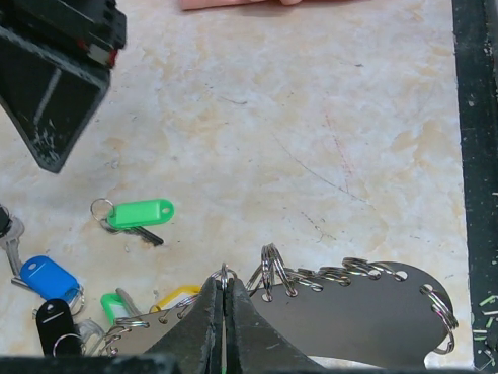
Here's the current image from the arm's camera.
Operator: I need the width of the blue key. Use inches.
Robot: 0.8
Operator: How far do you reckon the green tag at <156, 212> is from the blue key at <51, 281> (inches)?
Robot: 3.4
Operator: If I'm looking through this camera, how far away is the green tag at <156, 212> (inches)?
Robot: 11.3
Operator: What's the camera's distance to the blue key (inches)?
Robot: 10.2
